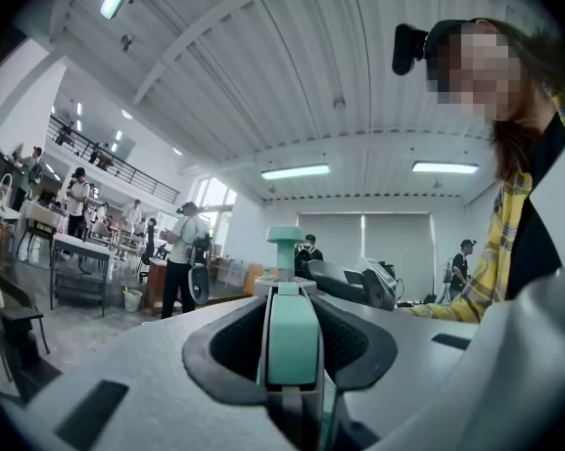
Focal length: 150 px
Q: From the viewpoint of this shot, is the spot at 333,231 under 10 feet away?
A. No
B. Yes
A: A
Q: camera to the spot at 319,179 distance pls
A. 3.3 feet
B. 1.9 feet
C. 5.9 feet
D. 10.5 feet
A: D
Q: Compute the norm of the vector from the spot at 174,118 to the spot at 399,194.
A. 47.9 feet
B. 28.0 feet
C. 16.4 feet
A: C
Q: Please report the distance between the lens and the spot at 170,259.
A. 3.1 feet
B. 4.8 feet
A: B
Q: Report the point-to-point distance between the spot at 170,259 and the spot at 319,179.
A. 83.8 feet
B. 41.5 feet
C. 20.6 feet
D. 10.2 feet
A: D
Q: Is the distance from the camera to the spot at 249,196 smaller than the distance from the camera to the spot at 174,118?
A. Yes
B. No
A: B
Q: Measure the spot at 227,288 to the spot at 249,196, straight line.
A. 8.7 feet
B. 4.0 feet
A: A
